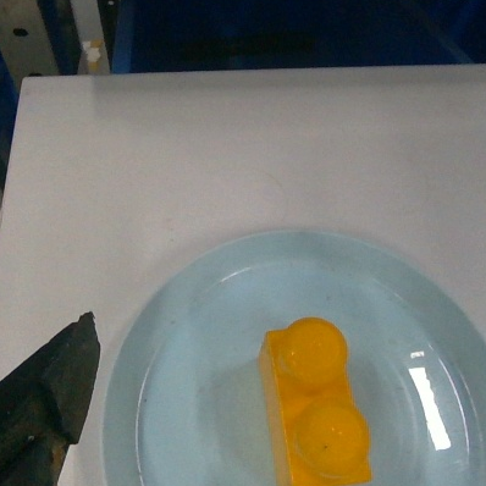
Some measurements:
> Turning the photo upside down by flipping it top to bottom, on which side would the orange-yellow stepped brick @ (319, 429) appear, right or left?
Right
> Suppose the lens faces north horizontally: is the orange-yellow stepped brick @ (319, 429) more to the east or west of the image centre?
East
